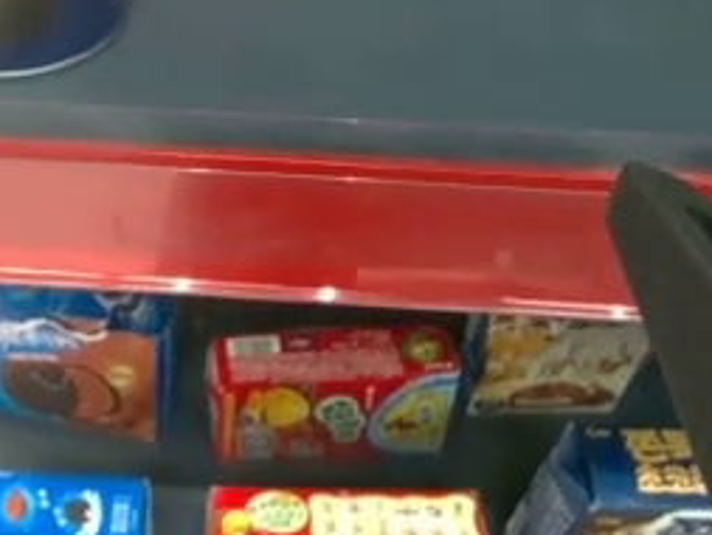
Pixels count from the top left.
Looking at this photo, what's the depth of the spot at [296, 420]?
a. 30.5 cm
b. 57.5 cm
b
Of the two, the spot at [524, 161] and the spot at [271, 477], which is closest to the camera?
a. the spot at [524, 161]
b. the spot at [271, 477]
a
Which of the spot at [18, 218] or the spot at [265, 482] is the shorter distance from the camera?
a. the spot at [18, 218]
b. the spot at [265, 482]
a
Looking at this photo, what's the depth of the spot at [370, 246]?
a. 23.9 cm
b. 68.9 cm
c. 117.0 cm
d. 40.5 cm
a
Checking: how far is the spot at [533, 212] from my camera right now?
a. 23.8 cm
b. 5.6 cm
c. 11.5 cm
a
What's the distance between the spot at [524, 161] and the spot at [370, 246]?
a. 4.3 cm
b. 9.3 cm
a
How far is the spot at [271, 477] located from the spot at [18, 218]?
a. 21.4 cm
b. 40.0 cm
b
